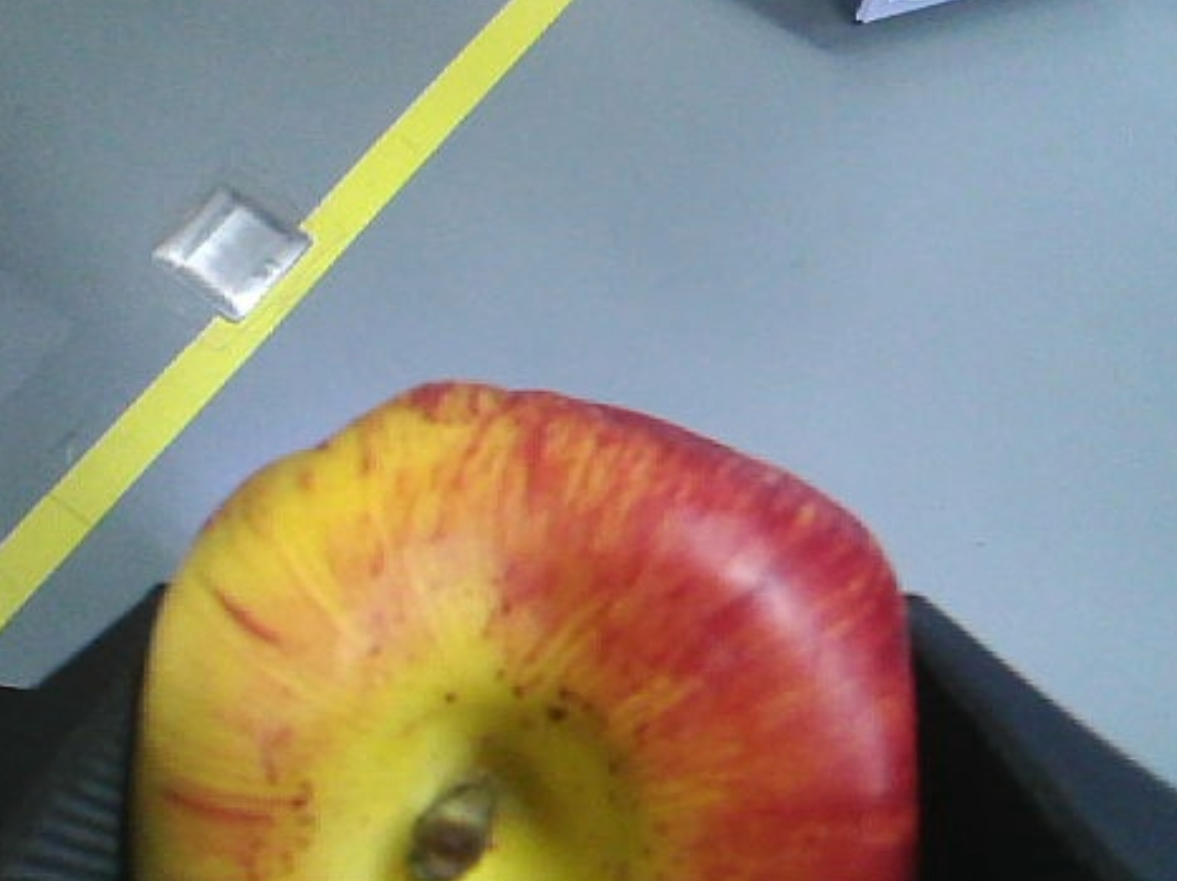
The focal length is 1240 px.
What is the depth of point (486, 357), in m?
1.196
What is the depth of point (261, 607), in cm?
9.6
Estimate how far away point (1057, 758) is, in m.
0.089
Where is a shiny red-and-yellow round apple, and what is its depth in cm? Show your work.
Position in the image: (526, 687)
Edge pixels: (145, 699), (913, 699)
Span in pixels = 913 - 145 = 768 px
Actual span ≈ 6.1 cm
Depth = focal length × actual span / span in pixels = 1240 × 6.1 / 768 = 9.8 cm
